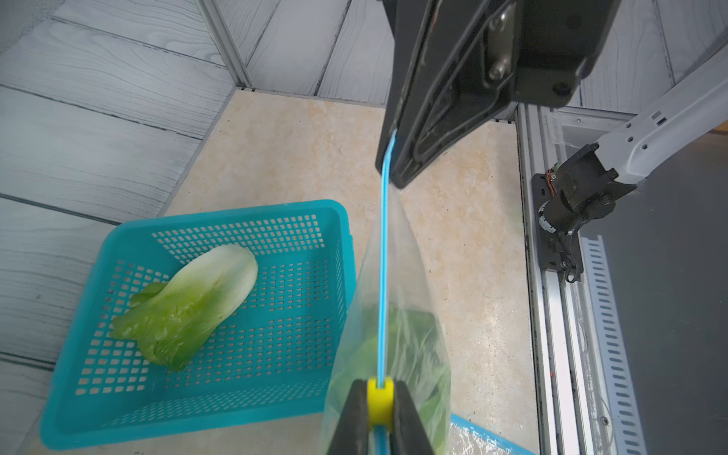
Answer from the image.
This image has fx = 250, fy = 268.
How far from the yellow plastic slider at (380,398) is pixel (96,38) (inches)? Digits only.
24.0
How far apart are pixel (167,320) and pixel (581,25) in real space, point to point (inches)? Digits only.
16.6
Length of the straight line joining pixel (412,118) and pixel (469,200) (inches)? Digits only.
17.4
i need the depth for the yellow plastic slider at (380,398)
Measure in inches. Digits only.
3.1
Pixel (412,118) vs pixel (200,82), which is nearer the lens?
pixel (412,118)
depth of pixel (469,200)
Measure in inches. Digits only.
19.7
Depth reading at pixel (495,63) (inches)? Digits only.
4.4
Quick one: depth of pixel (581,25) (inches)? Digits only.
3.8
